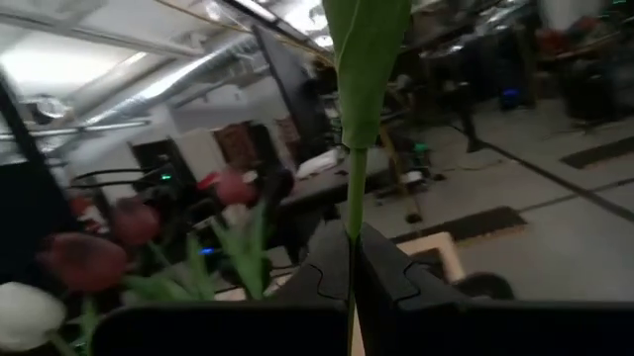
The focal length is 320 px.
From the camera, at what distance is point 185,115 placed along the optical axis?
15.690ft

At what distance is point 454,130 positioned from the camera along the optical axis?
4962 millimetres

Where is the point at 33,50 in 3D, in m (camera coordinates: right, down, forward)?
(-2.763, -1.239, 3.064)

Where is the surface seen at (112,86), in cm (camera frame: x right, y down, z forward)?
(-272.0, -121.8, 417.0)

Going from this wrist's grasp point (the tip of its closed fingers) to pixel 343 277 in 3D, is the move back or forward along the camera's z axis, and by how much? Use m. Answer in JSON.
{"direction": "back", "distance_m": 0.042}

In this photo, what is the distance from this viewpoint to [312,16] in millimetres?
4197

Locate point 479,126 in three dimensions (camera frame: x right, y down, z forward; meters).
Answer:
(2.413, -0.802, 4.812)

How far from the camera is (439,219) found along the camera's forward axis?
2.813 metres

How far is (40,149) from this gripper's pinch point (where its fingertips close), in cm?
85.4

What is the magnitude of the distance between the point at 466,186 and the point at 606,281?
176.6 centimetres

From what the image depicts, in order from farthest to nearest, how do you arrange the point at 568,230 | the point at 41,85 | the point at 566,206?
the point at 41,85
the point at 566,206
the point at 568,230

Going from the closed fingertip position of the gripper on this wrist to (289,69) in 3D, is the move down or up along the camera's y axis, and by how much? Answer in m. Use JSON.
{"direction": "up", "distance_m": 0.362}

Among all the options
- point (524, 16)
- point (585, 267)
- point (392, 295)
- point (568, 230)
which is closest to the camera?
point (392, 295)

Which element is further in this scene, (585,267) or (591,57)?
(591,57)

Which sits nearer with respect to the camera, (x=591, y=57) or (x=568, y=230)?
(x=568, y=230)

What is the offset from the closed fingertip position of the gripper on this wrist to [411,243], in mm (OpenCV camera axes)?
(193, 125, 602)

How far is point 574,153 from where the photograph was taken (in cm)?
300.1

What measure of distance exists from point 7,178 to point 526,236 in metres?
2.524

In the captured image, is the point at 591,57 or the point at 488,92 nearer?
the point at 591,57

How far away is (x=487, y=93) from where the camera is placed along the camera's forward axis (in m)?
4.610

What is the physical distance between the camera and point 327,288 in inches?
2.45

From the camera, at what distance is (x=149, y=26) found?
11.978 feet

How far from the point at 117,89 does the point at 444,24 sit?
4.558 m

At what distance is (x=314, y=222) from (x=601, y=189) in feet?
7.828

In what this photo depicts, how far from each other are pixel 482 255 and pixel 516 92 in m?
3.403

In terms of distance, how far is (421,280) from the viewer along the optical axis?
6.6 centimetres

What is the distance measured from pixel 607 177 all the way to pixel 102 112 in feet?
17.312
